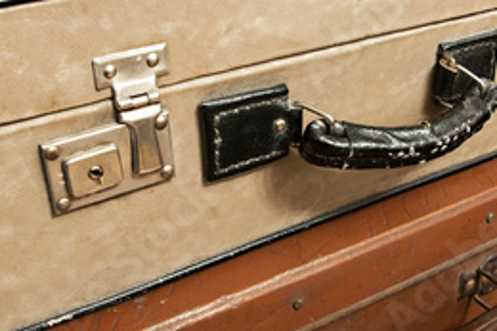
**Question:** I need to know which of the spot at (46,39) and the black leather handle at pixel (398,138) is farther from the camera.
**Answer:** black leather handle at pixel (398,138)

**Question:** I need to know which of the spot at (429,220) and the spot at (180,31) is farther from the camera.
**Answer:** spot at (429,220)

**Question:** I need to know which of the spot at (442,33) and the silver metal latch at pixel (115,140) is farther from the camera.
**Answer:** spot at (442,33)

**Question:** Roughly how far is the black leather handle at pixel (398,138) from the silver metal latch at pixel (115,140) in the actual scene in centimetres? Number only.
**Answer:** 13.3

